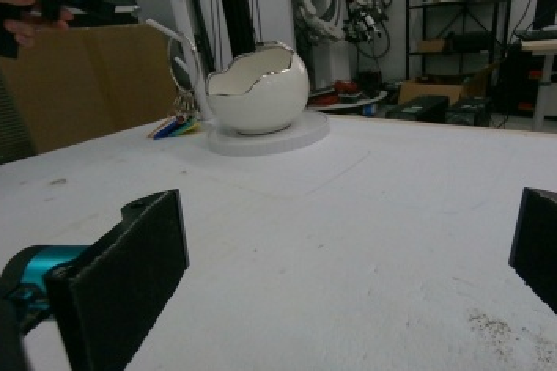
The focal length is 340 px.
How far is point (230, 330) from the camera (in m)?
0.172
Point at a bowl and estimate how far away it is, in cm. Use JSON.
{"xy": [257, 90], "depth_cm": 39.0}
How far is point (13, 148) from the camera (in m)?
2.175
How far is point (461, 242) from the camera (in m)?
0.215
